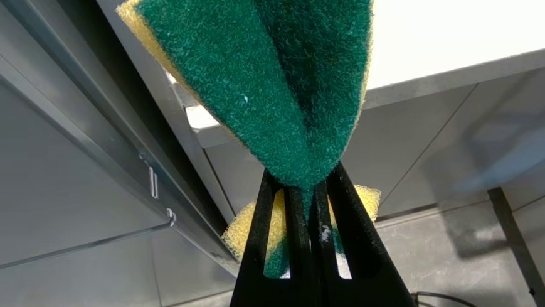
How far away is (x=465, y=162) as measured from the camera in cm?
75.5

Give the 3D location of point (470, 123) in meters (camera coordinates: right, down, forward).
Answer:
(0.272, -0.041, 0.564)

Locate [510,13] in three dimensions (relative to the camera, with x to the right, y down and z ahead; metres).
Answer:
(0.228, -0.133, 0.394)

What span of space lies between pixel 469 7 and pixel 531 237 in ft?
2.669

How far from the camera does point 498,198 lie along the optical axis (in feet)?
3.504

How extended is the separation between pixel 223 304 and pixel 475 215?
714 millimetres

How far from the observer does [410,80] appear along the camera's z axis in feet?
1.218

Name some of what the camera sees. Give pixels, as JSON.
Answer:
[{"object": "folded green-and-yellow sponge", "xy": [275, 57]}]

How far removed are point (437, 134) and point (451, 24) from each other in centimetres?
21.8

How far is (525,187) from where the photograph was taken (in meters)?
0.963

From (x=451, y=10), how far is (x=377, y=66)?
0.321ft

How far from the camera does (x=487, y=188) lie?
3.300 ft

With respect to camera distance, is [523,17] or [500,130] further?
[500,130]

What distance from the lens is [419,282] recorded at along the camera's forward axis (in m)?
1.022

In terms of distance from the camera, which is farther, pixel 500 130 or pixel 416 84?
pixel 500 130

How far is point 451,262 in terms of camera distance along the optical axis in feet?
3.406

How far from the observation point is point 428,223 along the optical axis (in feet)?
3.539
